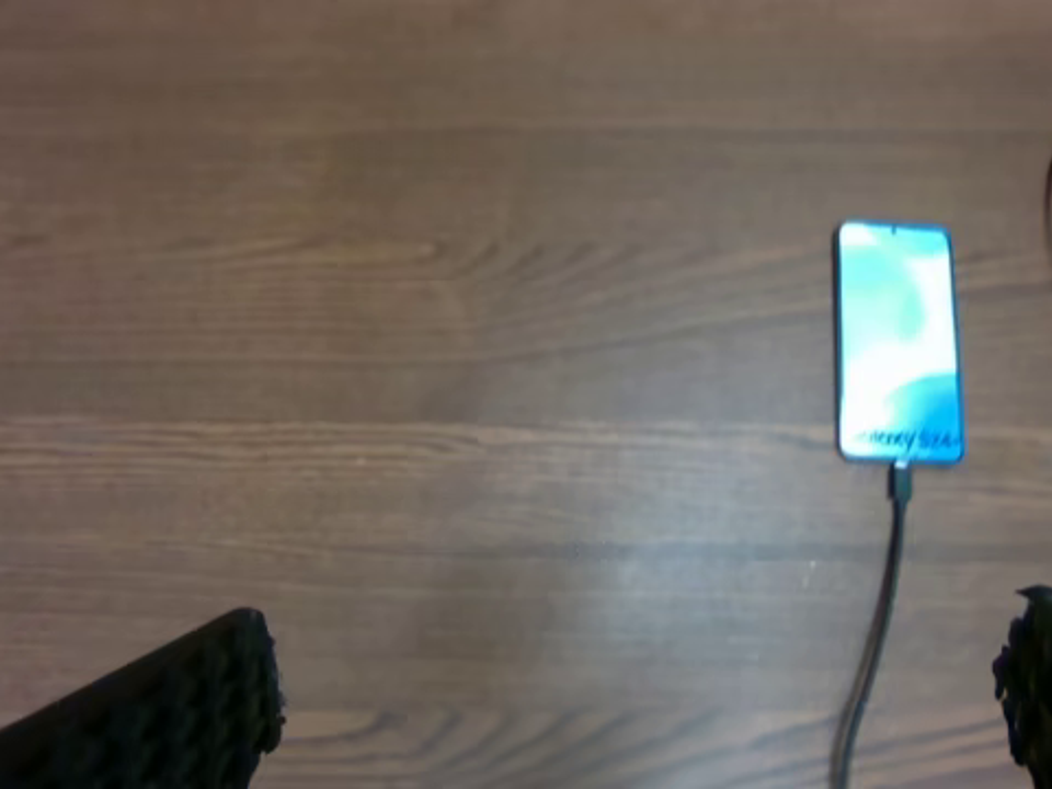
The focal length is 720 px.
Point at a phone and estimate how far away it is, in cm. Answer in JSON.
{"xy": [897, 325], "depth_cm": 44.9}
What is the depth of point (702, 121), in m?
0.496
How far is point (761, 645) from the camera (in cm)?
40.4
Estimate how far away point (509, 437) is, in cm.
43.1
